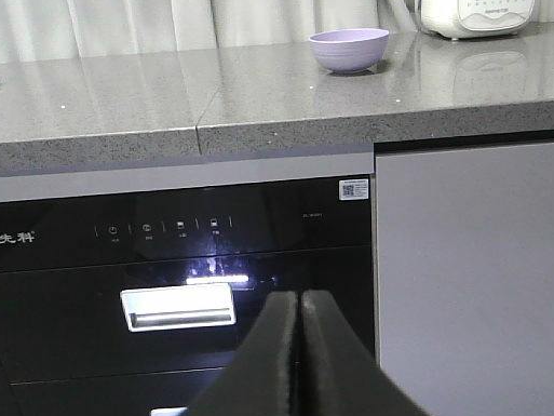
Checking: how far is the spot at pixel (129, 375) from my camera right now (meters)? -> 0.902 m
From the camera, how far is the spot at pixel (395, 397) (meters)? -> 0.079 m
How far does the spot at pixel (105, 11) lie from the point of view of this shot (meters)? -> 1.270 m
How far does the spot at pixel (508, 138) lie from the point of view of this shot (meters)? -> 0.703 m
